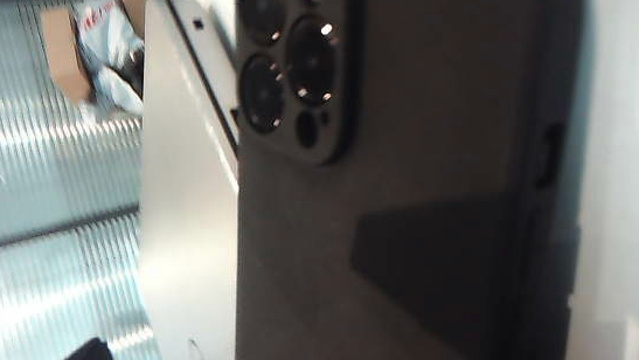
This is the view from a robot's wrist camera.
Q: From the viewpoint of someone facing the lens, which side is the phone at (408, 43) on when compared to the silver laptop, right or left?
A: Left.
Q: Right or left: which direction should I push the silver laptop to close its gap with the photo's centre line?
A: Right.
Q: Suppose the image is rotated 180 degrees. Which of the phone or the silver laptop would end up nearer the bottom edge?
A: The phone.
Q: If the camera may only move in a straight line, which of the phone or the silver laptop is the shorter trip to bump?
A: The phone.
